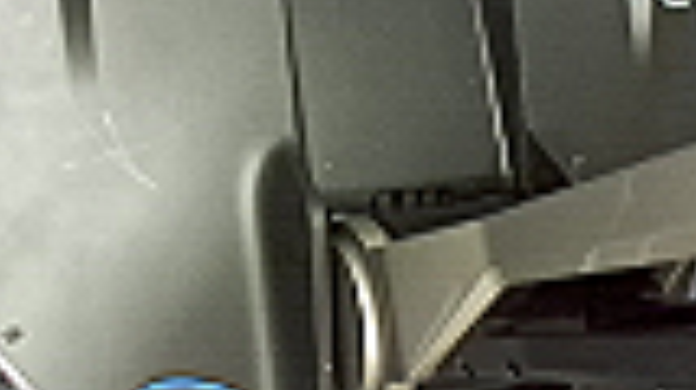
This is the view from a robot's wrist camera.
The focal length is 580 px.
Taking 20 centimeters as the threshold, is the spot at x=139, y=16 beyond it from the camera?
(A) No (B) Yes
B
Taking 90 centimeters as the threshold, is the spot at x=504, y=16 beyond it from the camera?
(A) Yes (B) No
B
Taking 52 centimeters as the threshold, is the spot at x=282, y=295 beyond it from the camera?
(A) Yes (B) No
B
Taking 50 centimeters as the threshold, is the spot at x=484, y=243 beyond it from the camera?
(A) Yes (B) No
B
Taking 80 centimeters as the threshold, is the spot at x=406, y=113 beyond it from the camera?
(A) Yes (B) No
B
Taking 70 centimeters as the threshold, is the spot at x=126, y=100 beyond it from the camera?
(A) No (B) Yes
A
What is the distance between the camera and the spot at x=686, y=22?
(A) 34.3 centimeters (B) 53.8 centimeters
B
